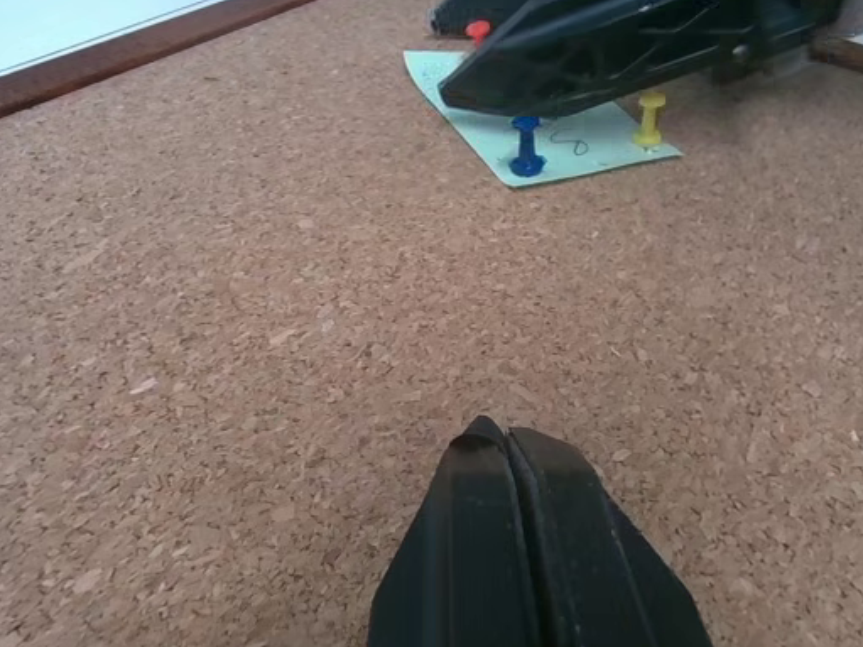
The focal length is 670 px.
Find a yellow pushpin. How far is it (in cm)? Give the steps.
Position in the image: (651, 120)
Edge pixels: (646, 149), (652, 92)
Span in pixels = sqrt((652 - 646)**2 + (149 - 92)**2) = 57 px
Actual span ~ 1.4 cm
Depth = focal length * actual span / span in pixels = 670 * 1.4 / 57 = 16.5 cm
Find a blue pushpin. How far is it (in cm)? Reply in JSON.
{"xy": [527, 146], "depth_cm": 16.1}
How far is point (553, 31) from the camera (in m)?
0.154
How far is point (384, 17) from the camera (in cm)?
23.0
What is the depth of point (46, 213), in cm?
14.6
